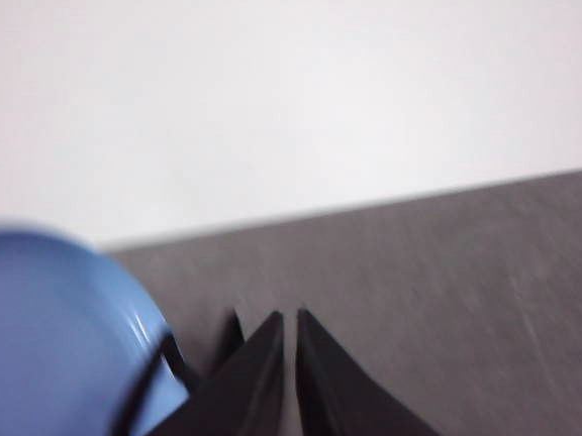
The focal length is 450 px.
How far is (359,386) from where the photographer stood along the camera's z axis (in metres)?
0.082

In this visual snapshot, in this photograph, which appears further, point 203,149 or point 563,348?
point 203,149

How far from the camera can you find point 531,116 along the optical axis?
670mm

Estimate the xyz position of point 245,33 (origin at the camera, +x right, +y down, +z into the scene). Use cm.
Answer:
(-6.6, -26.5, 65.3)

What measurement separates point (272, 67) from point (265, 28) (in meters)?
0.053

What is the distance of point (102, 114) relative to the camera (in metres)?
0.708

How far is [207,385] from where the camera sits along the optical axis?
85 millimetres

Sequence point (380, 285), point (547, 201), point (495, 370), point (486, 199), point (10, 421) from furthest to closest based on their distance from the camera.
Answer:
1. point (486, 199)
2. point (547, 201)
3. point (380, 285)
4. point (495, 370)
5. point (10, 421)

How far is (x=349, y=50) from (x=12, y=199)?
604 mm

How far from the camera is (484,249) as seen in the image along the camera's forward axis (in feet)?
1.700

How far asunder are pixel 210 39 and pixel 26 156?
0.362 meters

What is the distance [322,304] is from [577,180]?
1.470 ft

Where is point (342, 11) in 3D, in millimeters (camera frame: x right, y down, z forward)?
(71, -288, 636)

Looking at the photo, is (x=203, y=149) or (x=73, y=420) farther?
(x=203, y=149)

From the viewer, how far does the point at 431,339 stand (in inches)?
15.32

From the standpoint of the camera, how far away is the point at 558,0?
61.4 centimetres

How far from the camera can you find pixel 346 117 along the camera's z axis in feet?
2.259

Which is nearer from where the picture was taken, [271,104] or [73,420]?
[73,420]

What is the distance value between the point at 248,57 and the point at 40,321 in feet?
1.537

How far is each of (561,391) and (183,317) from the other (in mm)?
359

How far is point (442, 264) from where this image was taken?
50.4 cm

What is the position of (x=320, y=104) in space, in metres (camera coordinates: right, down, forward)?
(0.045, -0.171, 0.684)

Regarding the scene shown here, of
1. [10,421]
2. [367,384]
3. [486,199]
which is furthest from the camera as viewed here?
[486,199]
